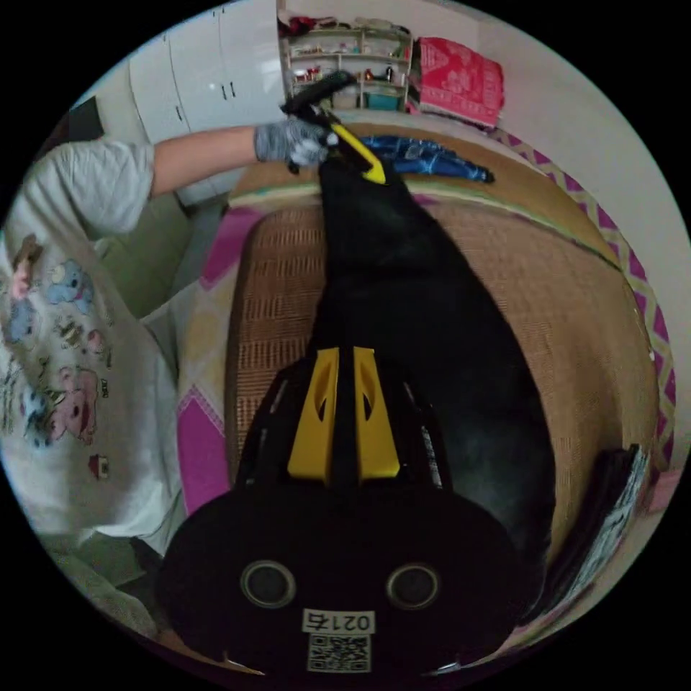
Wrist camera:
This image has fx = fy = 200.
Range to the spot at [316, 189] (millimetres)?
380 mm or so.

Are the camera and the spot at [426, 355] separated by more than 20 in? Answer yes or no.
No.

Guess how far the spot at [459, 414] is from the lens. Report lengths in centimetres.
I'd say 21.4 cm.

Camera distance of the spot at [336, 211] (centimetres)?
Roughly 31.7 cm.

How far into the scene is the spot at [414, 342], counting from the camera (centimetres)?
23.9 cm.

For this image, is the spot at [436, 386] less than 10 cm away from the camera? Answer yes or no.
No.

